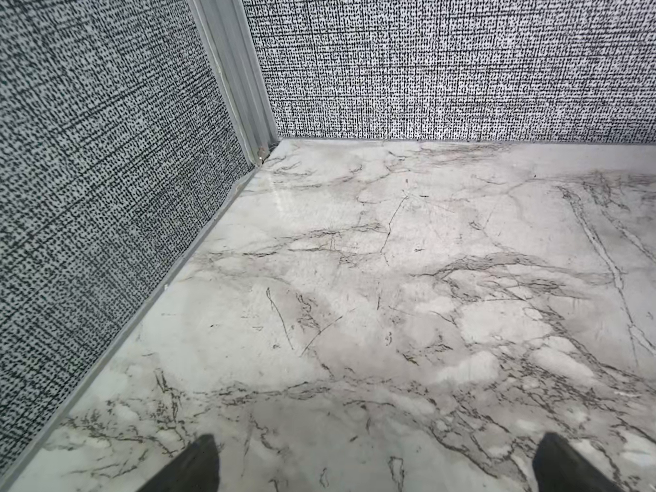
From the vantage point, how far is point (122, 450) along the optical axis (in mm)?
198

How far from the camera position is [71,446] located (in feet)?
0.677

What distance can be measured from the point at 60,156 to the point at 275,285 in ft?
0.632

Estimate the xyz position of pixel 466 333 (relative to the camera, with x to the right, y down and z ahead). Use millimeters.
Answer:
(93, 55, 201)

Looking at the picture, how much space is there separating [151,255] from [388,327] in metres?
0.274

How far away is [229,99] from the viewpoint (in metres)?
0.469

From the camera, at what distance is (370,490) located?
0.503 ft

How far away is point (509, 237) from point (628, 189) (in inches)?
5.37

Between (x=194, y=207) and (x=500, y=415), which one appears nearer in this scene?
(x=500, y=415)

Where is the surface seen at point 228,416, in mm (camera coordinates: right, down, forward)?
(-58, 96, 197)

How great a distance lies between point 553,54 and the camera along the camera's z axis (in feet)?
1.122

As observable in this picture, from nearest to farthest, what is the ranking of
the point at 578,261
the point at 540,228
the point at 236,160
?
the point at 578,261 → the point at 540,228 → the point at 236,160

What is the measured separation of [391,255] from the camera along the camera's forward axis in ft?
0.871

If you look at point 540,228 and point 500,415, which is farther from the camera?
point 540,228

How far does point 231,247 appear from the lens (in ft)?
1.023

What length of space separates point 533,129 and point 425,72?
152mm

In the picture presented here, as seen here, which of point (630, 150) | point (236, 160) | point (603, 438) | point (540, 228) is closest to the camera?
point (603, 438)

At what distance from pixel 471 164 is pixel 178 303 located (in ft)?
1.019

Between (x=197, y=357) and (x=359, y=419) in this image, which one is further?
(x=197, y=357)

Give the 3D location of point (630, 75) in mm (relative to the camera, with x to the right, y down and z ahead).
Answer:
(337, -179, 325)

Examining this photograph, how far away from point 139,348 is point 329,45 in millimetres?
374

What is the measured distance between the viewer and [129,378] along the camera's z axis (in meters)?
0.232

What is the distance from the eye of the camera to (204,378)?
220 mm
